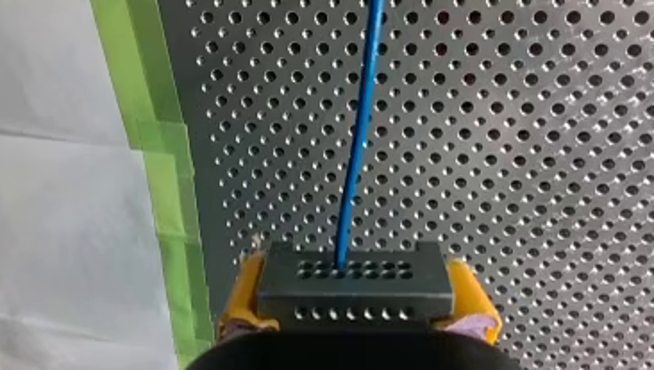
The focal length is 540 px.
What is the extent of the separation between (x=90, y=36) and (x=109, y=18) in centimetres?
2.3

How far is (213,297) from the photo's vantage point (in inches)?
20.09

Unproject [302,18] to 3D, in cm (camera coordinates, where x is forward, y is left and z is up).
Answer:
(36.6, 1.6, 11.2)

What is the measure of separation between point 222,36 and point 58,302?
36.3 centimetres

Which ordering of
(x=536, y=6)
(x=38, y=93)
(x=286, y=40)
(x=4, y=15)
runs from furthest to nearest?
(x=38, y=93), (x=4, y=15), (x=286, y=40), (x=536, y=6)

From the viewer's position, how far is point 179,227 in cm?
47.6

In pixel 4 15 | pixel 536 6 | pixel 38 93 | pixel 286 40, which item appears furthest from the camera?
pixel 38 93

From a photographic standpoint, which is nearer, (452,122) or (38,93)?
(452,122)

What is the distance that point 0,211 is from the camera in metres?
0.521

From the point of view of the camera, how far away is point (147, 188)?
46.2cm

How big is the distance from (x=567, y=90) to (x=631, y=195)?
9.8 centimetres

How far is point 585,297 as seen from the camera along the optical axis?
434 millimetres

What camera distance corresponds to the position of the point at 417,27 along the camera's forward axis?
35.5 cm

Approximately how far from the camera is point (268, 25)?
1.223 feet

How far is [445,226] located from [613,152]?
0.131m

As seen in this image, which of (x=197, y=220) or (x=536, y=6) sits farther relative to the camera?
(x=197, y=220)

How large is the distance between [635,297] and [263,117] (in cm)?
32.9

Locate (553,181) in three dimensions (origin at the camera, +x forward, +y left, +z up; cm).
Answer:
(39.0, -16.6, 0.3)

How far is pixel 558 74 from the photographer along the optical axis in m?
0.352

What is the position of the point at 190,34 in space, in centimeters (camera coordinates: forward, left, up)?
(38.7, 9.6, 10.6)

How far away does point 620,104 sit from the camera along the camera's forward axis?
0.354 metres

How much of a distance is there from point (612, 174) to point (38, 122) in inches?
17.61

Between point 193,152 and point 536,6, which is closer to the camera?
point 536,6
